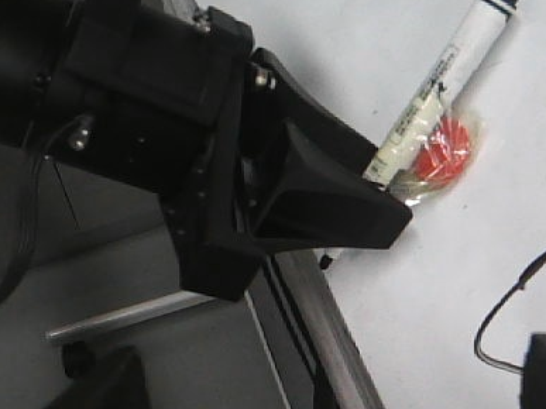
depth from camera for the point at column 374, row 127
Roughly 31.8 cm
what is distance of the point at column 383, row 107 to the camera
Roughly 31.6 cm
How far away does the point at column 342, row 57 sit from the point where this was shot?
Roughly 34.5 cm
Taking depth into account, what's the distance between the point at column 374, row 127 and the point at column 460, row 144?
Roughly 5.6 cm
